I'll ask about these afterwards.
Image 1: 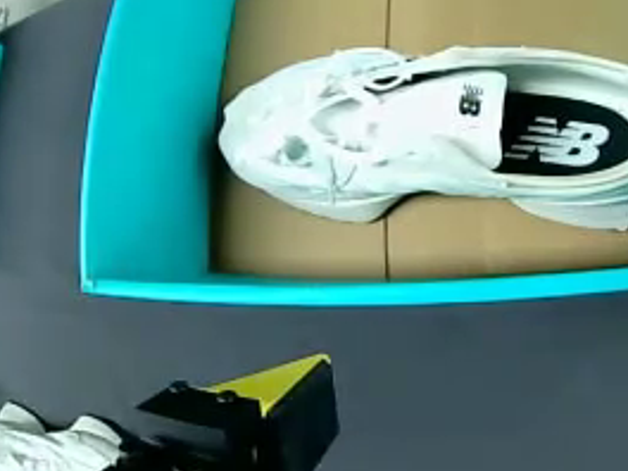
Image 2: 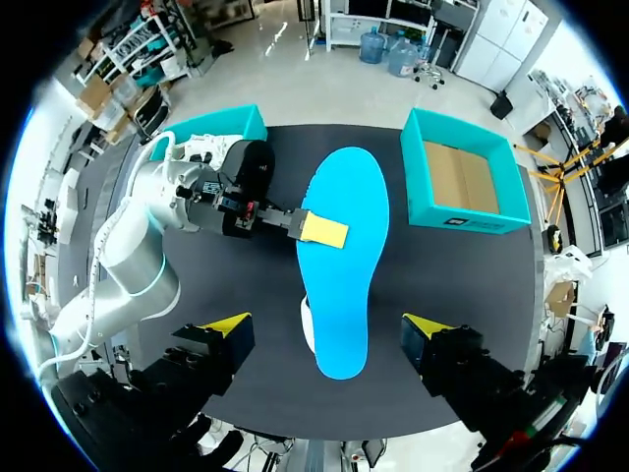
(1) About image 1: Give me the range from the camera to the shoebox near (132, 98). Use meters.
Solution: Roughly 0.308m.
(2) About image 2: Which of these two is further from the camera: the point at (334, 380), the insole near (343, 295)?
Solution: The point at (334, 380).
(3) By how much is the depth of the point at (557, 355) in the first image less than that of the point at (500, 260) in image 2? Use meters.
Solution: 0.198m.
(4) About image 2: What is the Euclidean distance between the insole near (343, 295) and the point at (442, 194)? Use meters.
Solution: Roughly 0.497m.
